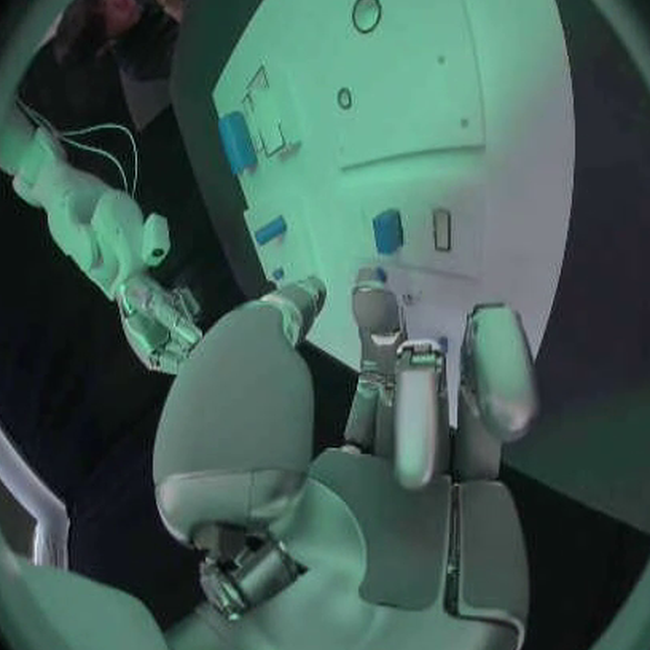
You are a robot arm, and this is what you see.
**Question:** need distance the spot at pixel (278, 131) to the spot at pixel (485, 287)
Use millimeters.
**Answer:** 198 mm

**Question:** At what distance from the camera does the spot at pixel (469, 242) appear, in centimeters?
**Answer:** 11.2 cm

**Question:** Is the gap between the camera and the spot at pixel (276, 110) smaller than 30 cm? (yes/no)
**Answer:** yes

